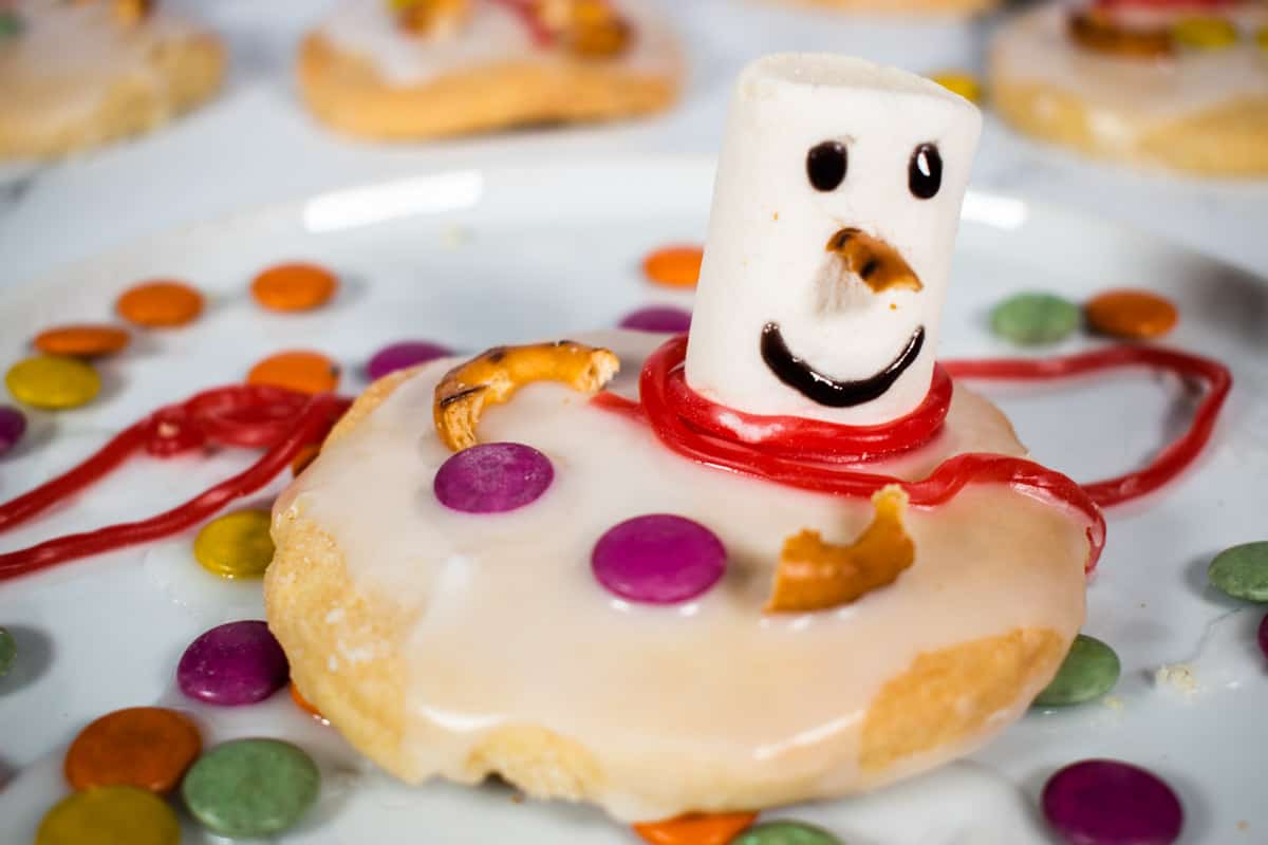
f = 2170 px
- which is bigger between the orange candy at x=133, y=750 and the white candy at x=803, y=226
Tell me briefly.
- the white candy
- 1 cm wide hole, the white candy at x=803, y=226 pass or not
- No.
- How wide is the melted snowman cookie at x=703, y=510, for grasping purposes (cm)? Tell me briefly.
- About 6.5 cm.
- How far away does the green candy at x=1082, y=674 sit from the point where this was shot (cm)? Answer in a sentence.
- Its depth is about 20.5 cm.
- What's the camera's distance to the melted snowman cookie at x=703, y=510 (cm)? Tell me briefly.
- Roughly 20.3 cm.
